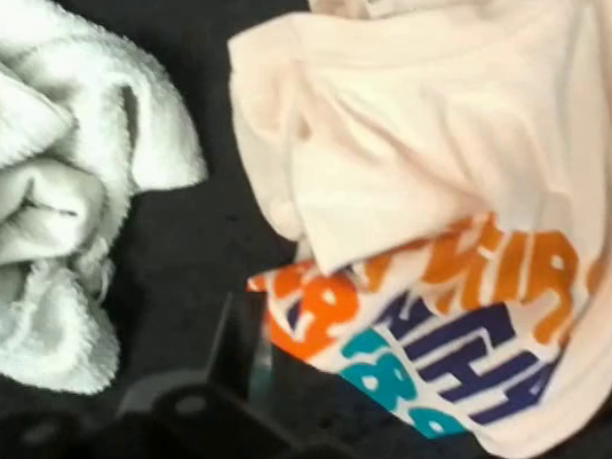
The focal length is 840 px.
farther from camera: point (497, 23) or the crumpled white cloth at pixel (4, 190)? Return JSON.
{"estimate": "crumpled white cloth at pixel (4, 190)"}

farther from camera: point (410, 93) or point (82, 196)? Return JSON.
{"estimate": "point (82, 196)"}

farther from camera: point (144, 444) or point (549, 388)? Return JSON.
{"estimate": "point (549, 388)"}

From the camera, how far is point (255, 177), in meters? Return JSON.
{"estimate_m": 0.356}

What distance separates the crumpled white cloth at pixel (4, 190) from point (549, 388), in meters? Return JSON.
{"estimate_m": 0.244}

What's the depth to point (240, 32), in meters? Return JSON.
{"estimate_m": 0.359}

